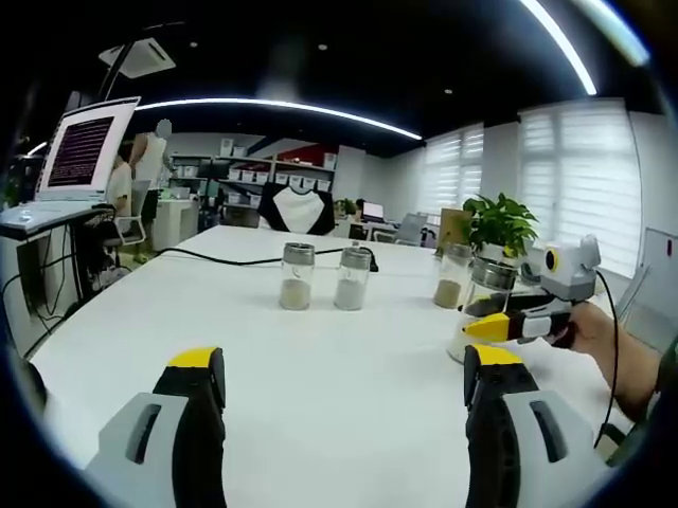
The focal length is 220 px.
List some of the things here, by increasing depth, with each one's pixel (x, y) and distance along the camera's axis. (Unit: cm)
1. green potted plant: [503, 225]; 76.4 cm
2. brown cardboard box: [451, 222]; 95.9 cm
3. black and white shirt: [288, 209]; 122.6 cm
4. office chair: [409, 233]; 256.6 cm
5. white window blind: [452, 167]; 315.2 cm
6. green potted plant: [342, 207]; 321.4 cm
7. computer monitor: [371, 212]; 333.9 cm

